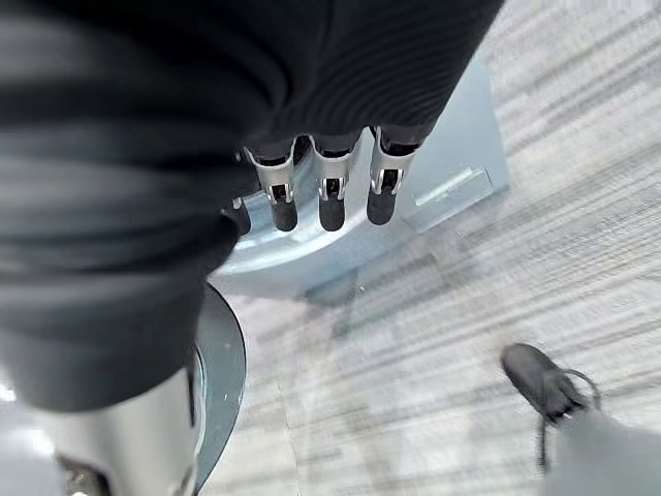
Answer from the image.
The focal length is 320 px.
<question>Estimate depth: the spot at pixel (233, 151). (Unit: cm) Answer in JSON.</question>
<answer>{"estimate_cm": 6.4}</answer>
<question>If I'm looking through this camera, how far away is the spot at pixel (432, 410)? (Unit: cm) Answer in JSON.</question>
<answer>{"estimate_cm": 62.8}</answer>
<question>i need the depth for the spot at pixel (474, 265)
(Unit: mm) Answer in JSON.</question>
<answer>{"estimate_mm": 611}</answer>
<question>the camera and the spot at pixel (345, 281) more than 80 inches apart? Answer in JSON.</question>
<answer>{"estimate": false}</answer>
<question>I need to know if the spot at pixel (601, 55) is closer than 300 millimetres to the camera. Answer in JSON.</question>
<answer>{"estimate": false}</answer>
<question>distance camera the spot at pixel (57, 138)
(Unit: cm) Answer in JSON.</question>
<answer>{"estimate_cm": 4.4}</answer>
